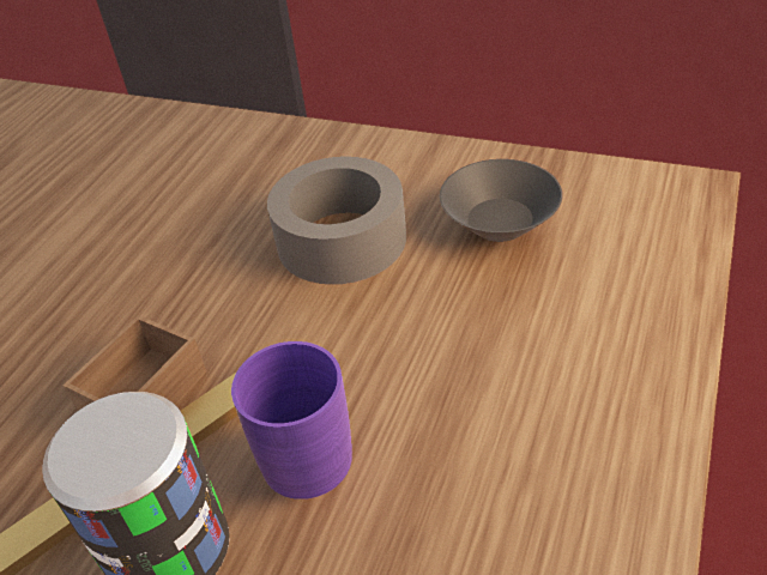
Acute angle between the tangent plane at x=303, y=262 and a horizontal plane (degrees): 90
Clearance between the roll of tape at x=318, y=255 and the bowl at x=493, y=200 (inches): 1.2
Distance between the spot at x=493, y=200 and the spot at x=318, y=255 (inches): 6.6
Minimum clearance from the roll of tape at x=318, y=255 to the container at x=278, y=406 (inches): 5.3
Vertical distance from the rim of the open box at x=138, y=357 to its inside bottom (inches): 1.3
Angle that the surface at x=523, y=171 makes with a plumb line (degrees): 39
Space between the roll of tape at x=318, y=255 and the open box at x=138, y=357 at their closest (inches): 4.5
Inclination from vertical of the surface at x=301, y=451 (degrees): 1
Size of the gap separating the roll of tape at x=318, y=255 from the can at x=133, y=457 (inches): 8.1
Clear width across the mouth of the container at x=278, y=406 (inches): 2.4
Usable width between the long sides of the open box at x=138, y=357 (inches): 1.9
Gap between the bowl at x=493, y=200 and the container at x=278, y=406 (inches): 7.5
